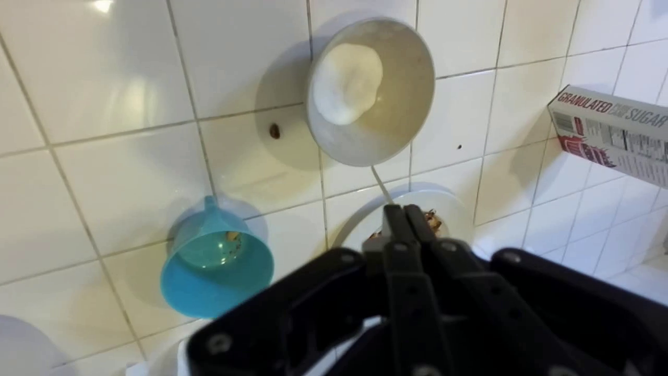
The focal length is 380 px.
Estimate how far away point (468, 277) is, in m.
0.104
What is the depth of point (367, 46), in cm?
35.2
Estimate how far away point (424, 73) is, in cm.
34.2
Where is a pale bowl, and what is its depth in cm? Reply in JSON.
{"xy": [402, 109], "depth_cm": 37.0}
